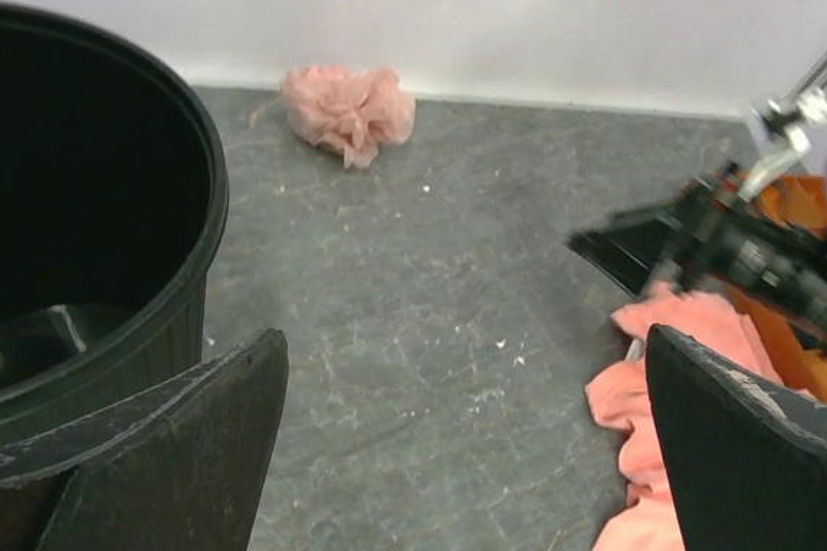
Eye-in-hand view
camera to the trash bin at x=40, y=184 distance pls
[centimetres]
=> Approximately 39.5 centimetres.
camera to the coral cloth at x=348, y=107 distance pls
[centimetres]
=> Approximately 64.5 centimetres.
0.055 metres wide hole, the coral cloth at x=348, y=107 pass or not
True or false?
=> False.
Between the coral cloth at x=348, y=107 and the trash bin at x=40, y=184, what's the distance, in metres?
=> Approximately 0.311 metres.
